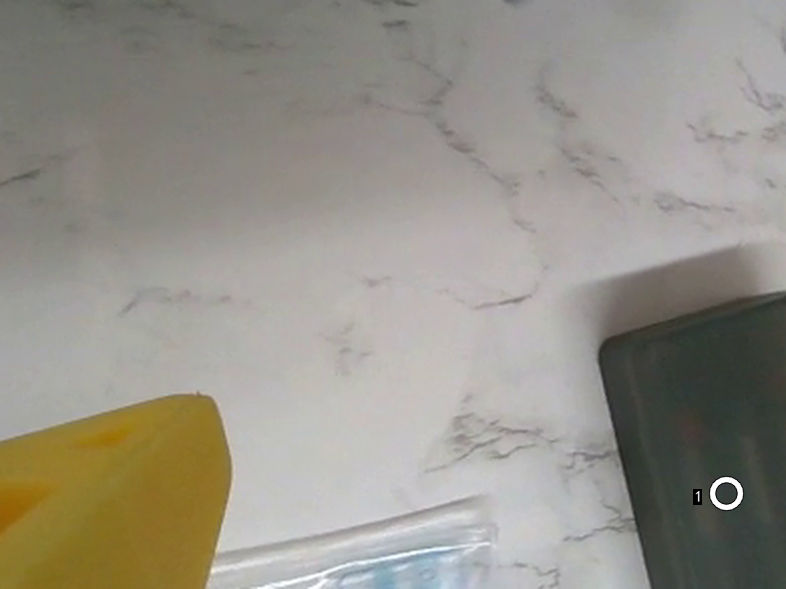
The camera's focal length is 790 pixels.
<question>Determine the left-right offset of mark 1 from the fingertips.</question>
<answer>right: 5.7 centimeters</answer>
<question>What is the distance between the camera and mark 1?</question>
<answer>21.8 centimeters</answer>
